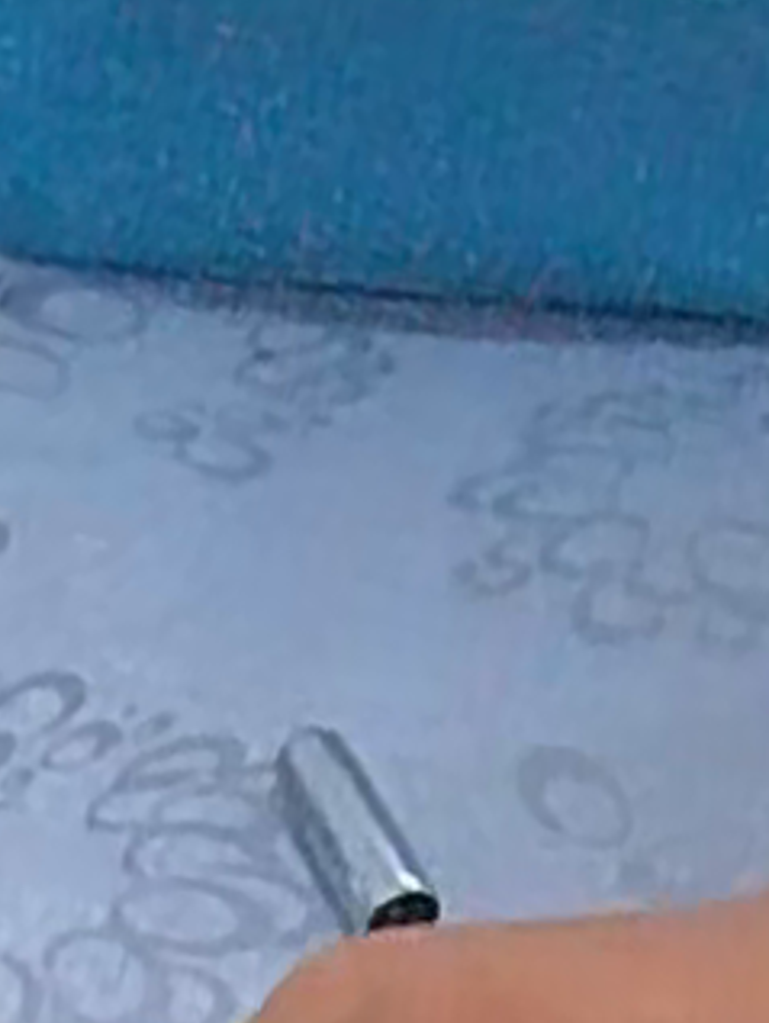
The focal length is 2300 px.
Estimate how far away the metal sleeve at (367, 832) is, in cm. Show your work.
Endpoints: (294, 731), (398, 928)
Physical size ≈ 3.2 cm
Size in the image = √((398 − 294)² + (928 − 731)²) = 223 px
Depth = focal length × physical size ÷ size in the image = 2300 × 3.2 ÷ 223 = 33.0 cm
